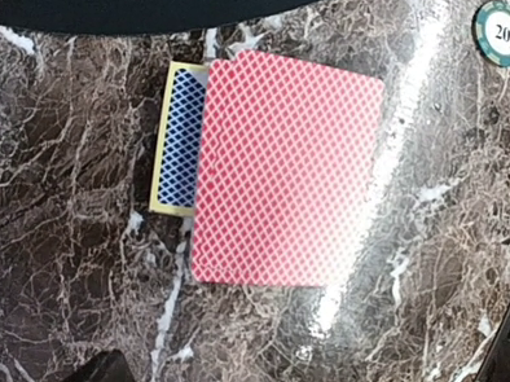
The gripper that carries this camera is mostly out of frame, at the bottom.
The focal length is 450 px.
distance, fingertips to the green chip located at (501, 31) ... 218 mm.
